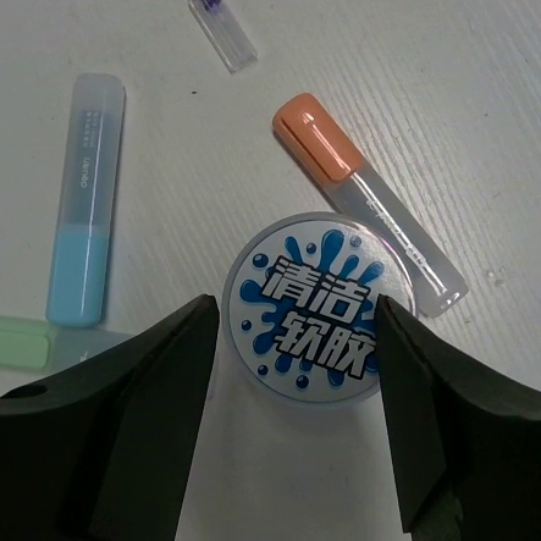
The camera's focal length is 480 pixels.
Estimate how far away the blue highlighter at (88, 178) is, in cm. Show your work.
True span ≈ 11.8 cm
Endpoints: (72, 326), (100, 73)
Span in pixels = √((100 - 72)² + (326 - 73)²) = 255 px
Depth = focal length · true span / span in pixels = 480 · 11.8 / 255 = 22.2 cm
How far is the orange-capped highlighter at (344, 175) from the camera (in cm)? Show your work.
True span ≈ 11.7 cm
Endpoints: (285, 104), (451, 306)
Span in pixels = √((451 - 285)² + (306 - 104)²) = 261 px
Depth = focal length · true span / span in pixels = 480 · 11.7 / 261 = 21.5 cm
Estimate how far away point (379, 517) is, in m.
0.215
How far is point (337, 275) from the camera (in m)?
0.154
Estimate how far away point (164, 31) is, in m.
0.235
